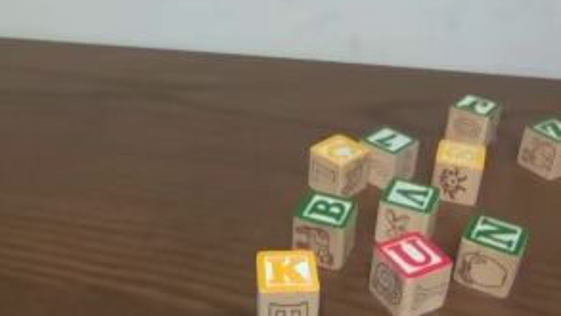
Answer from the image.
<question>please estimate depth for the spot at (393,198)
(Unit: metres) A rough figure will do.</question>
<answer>0.37 metres from the camera.</answer>
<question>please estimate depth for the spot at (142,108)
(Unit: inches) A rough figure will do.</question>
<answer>The depth is 21 inches.</answer>
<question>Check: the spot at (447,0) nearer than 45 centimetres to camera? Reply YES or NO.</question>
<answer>NO</answer>
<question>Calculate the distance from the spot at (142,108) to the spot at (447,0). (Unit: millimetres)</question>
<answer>Estimated: 291 millimetres.</answer>
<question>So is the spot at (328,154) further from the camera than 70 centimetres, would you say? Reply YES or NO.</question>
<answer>NO</answer>
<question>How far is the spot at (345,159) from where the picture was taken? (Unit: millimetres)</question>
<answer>Roughly 404 millimetres from the viewpoint.</answer>
